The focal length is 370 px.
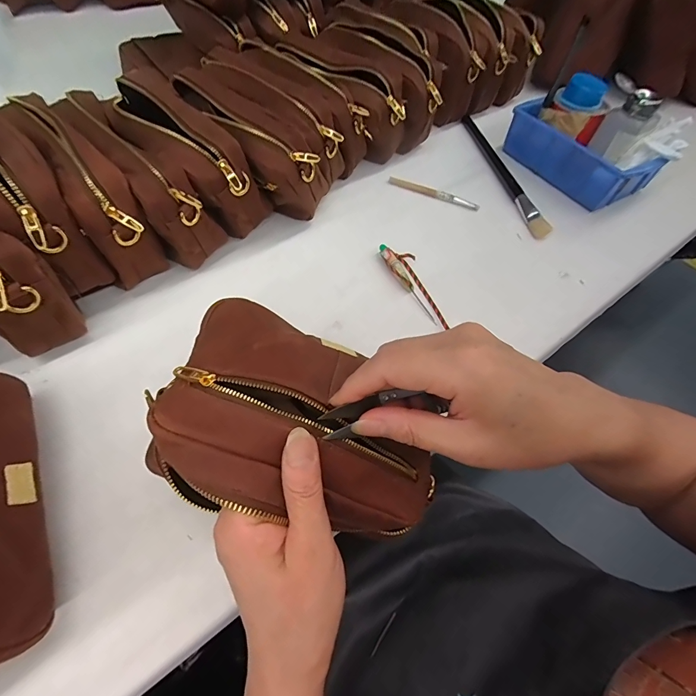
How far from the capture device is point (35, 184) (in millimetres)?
278

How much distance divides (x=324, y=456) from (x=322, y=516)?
0.031 meters

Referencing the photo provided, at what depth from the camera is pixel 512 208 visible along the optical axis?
0.520 m

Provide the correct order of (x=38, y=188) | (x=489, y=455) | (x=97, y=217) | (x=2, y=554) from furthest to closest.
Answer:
1. (x=97, y=217)
2. (x=38, y=188)
3. (x=2, y=554)
4. (x=489, y=455)

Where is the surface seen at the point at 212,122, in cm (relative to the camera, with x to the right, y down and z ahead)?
(-13.4, -22.3, 36.5)

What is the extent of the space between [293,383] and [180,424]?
6.2cm

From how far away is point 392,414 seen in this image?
196 millimetres

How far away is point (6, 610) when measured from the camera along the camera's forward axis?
0.206 metres

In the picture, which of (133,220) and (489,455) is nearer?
(489,455)

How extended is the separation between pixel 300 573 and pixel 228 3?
2.291 feet

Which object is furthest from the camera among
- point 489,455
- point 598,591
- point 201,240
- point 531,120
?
point 531,120

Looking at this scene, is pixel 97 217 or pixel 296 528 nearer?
pixel 296 528

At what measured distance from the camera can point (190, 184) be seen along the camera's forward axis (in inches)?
13.73

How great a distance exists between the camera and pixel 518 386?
172mm

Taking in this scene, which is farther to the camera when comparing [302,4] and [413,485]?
[302,4]

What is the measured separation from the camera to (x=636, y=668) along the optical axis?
202 mm

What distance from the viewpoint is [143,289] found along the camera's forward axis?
0.399 metres

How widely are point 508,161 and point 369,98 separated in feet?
0.848

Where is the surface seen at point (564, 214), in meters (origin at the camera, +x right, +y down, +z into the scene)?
(0.324, -0.200, 0.553)

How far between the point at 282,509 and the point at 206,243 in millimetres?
304

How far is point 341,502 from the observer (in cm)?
21.4

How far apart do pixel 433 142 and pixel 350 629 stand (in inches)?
27.67

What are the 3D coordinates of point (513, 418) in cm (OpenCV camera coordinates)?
(7.7, 3.3, 17.2)
